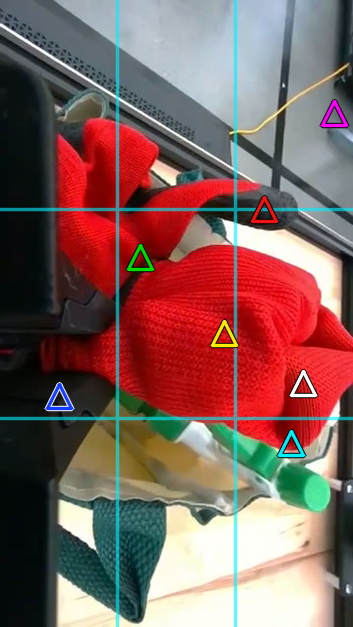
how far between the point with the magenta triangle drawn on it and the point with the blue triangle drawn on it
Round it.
roughly 2.62 meters
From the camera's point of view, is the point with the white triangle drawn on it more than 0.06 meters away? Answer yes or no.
yes
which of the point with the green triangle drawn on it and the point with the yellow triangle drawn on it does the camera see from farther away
The point with the green triangle drawn on it is more distant.
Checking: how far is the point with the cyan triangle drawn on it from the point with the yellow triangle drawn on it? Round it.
approx 0.04 meters
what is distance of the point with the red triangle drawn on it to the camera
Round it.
It's about 0.13 meters away.
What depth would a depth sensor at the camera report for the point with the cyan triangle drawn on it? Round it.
0.09 meters, roughly.
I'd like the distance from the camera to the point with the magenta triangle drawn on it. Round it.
Its depth is about 2.05 meters.
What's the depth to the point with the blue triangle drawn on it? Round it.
It's 0.06 meters away.
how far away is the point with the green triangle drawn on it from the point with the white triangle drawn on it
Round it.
Straight line: 0.07 meters.
